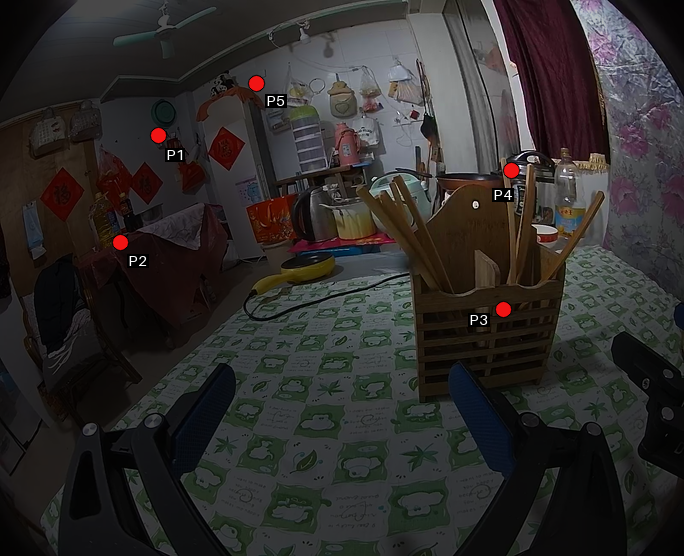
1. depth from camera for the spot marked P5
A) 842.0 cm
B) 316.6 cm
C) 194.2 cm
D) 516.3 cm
C
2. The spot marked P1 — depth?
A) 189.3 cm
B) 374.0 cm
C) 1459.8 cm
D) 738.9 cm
A
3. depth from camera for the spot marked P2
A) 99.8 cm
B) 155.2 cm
A
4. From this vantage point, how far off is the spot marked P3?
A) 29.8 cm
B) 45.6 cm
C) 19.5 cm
C
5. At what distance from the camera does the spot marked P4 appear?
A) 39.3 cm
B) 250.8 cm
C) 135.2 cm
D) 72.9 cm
D
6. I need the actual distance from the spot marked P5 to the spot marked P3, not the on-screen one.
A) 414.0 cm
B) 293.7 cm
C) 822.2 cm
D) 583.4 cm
B
